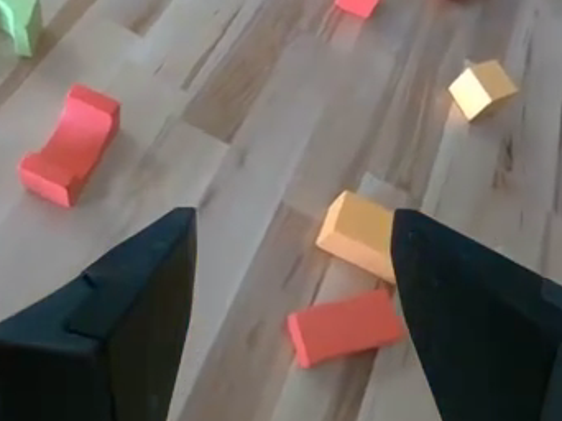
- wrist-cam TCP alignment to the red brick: 0.04 metres to the right; 0.14 metres down
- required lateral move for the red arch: left
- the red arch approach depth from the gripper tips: 0.19 metres
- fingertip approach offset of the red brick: 0.15 metres
